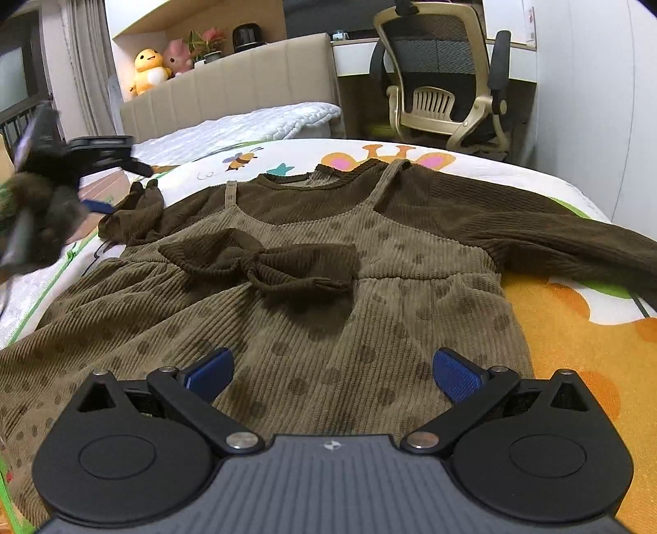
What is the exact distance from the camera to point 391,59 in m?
1.013

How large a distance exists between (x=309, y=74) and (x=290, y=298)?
1337mm

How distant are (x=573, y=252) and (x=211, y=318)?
0.252 m

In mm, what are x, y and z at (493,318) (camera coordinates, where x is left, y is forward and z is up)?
(-82, 142, -19)

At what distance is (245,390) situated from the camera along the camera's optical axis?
143 millimetres

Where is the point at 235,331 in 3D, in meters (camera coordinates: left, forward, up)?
(0.057, 0.173, -0.030)

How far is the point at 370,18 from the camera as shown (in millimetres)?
1168

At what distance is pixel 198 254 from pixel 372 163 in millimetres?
216

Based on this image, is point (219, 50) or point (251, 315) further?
point (219, 50)

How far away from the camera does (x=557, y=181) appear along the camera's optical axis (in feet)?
1.057

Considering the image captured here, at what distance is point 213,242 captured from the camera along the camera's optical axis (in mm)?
227

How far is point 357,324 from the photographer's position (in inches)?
6.10

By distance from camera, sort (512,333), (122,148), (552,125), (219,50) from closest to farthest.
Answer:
(512,333) → (122,148) → (552,125) → (219,50)

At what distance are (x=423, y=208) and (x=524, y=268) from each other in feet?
0.336

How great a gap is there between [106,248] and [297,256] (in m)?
0.331

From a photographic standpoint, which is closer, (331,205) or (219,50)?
(331,205)

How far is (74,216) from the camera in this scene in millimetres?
244

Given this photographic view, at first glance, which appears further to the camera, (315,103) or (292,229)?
(315,103)

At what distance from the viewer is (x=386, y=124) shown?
56.58 inches

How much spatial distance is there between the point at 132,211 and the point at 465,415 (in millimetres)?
426

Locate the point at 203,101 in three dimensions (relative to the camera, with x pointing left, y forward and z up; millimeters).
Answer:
(692, 1335, 952)

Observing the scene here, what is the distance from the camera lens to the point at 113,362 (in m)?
0.151

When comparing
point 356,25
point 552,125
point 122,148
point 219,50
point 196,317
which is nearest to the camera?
point 196,317
